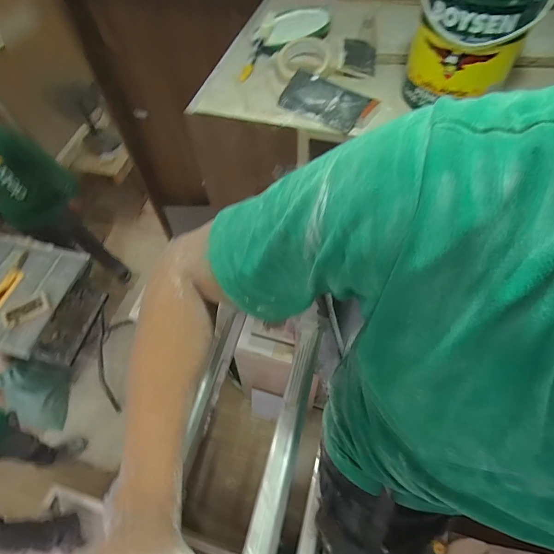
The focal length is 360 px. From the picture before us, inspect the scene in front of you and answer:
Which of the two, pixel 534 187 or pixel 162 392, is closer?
pixel 534 187

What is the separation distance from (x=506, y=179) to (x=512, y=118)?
0.103 feet

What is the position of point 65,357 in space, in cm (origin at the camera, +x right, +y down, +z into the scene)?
(-108.0, 41.4, 184.6)

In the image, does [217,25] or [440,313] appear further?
[217,25]

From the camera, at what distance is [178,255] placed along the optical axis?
37.5 cm

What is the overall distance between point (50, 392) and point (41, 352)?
48.5cm

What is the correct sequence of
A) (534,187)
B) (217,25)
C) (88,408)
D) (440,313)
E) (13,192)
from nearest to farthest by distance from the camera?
(534,187) → (440,313) → (217,25) → (13,192) → (88,408)

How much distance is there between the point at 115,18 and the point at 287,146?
2.440 feet

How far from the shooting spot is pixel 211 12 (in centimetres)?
88.3

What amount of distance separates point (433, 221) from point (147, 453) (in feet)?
0.992

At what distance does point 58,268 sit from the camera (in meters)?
1.725

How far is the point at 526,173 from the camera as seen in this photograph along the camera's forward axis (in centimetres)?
16.5

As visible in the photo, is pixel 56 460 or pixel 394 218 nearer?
pixel 394 218

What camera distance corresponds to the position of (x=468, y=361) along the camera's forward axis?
22.0cm

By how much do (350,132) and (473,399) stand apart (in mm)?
508

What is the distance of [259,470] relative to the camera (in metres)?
2.081

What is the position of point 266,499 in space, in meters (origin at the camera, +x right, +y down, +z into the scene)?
(-0.012, 0.250, 0.406)

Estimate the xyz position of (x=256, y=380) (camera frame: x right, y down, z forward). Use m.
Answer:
(-0.117, 0.580, 2.014)

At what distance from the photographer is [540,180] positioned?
6.53 inches

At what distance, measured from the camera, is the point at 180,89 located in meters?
1.217

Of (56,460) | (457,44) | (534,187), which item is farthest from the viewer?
(56,460)

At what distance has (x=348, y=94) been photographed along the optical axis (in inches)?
24.44

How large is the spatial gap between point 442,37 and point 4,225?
7.619 ft
